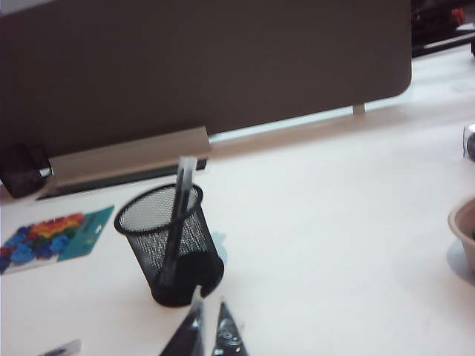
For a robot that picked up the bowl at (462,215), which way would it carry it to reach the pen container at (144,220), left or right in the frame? left
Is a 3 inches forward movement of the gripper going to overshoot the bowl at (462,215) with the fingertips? nope
